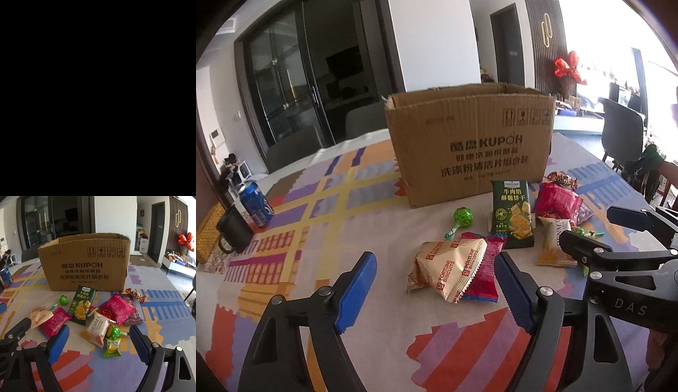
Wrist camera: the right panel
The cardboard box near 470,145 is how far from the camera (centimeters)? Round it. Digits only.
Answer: 22
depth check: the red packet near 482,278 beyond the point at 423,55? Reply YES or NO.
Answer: NO.
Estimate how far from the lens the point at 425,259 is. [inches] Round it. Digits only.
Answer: 6
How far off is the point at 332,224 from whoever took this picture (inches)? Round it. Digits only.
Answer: 11
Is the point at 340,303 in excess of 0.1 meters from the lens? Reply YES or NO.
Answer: NO.
